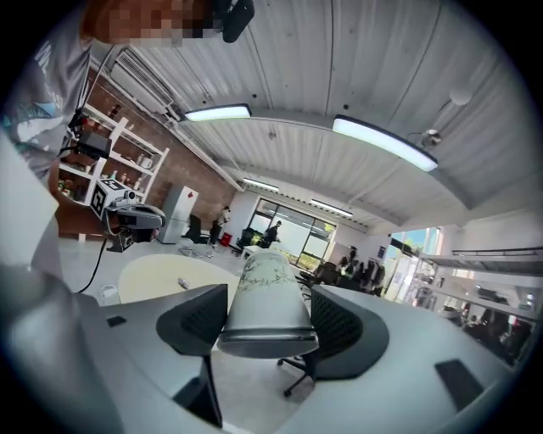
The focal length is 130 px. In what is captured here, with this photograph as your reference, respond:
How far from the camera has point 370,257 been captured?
445.9 centimetres

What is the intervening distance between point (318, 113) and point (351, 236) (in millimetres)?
4814

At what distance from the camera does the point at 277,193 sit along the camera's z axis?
5.612 m

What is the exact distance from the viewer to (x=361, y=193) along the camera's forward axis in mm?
2599

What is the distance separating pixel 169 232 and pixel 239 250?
3240mm

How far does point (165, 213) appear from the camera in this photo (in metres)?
2.992

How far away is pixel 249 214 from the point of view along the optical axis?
5.724m

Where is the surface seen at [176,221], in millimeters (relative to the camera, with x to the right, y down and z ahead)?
(-2439, -142, 3086)

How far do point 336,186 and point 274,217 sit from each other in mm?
3116

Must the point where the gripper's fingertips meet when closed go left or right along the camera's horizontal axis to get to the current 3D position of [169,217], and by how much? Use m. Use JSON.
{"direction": "left", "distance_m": 2.536}

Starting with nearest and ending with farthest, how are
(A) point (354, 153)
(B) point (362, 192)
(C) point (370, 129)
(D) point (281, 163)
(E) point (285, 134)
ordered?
(C) point (370, 129), (A) point (354, 153), (E) point (285, 134), (B) point (362, 192), (D) point (281, 163)

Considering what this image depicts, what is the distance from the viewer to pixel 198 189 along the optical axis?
13.865ft

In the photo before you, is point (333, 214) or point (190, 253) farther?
point (333, 214)

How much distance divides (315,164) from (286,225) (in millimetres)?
3314

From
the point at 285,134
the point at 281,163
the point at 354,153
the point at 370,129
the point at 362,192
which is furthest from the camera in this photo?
the point at 281,163

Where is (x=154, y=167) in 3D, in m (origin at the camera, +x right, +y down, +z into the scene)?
(-2.471, -1.324, 2.187)

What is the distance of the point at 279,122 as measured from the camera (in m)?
1.466

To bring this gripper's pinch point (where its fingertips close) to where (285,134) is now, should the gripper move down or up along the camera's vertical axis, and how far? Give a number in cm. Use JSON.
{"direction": "up", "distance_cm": 170.3}

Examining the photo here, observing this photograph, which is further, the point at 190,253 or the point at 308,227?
the point at 308,227

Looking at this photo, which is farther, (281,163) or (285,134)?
(281,163)

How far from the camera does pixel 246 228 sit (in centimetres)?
563.5

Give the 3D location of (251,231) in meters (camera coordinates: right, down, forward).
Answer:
(-0.641, 0.225, 5.611)

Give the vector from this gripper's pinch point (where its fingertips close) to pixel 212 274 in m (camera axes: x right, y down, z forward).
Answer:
(-0.522, 0.415, 1.076)

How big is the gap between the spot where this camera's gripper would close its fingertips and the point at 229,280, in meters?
1.287

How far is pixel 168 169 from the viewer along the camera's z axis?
2.865 m

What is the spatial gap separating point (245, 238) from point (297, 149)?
4125 millimetres

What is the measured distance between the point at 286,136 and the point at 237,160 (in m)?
2.314
